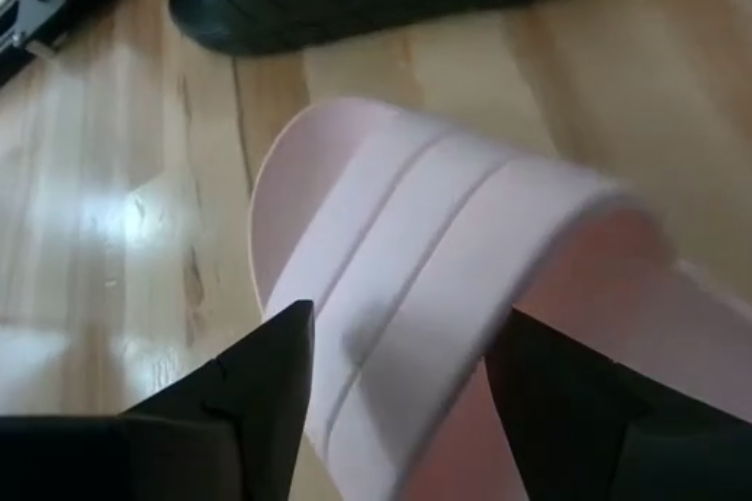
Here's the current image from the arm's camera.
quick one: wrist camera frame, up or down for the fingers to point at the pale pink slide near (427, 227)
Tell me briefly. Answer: Go up.
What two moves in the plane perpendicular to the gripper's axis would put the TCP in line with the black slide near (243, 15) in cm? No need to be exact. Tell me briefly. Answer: Slide 7 cm left and 8 cm up.
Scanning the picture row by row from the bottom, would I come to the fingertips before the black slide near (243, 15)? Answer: Yes.
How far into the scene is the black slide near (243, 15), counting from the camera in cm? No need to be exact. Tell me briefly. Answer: Maybe 21 cm.
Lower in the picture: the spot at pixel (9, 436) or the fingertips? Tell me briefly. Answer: In the picture, the spot at pixel (9, 436) appears lower than the fingertips.
